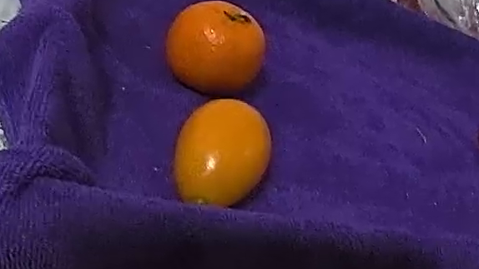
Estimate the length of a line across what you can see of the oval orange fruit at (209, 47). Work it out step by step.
Real span ≈ 4.2 cm
Endpoints: (165, 47), (264, 47)
Span in the image = 264 − 165 = 99 px
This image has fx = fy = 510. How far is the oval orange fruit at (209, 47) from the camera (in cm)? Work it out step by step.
Depth = focal length × real span / span in the image = 510 × 4.2 / 99 = 21.6 cm
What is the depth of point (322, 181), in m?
0.210
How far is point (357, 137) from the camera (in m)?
0.242
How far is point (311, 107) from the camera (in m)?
0.245
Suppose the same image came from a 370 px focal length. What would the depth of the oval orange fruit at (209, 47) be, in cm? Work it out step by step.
Depth = focal length × real span / span in the image = 370 × 4.2 / 99 = 15.7 cm
